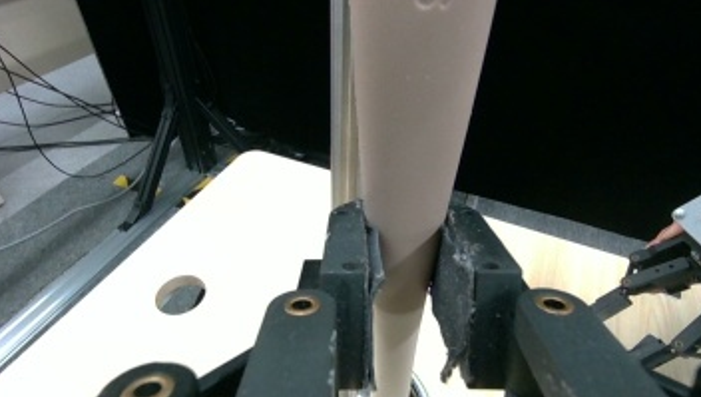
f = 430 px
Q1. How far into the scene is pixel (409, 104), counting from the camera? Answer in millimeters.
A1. about 73 millimeters

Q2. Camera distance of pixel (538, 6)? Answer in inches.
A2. about 34.1 inches

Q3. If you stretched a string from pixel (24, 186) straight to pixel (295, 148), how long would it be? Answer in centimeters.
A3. about 95.8 centimeters

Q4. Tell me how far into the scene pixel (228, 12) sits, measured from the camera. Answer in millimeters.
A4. about 1234 millimeters

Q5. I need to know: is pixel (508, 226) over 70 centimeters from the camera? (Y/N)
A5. N

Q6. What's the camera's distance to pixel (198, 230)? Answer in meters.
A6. about 0.511 meters

